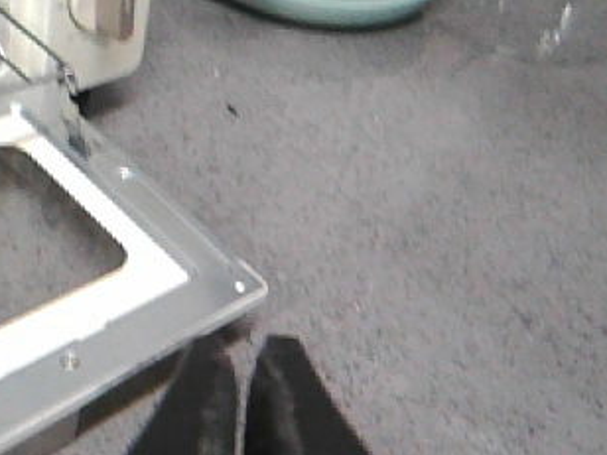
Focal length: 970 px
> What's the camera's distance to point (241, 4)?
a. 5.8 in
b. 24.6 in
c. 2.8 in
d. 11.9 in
b
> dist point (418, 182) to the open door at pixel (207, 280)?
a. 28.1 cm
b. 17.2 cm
b
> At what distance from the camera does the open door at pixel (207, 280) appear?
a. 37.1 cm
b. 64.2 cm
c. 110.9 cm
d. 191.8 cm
a
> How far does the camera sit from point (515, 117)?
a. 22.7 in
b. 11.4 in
a
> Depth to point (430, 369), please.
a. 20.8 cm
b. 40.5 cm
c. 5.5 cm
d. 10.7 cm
b
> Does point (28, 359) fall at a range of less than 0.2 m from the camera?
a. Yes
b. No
b
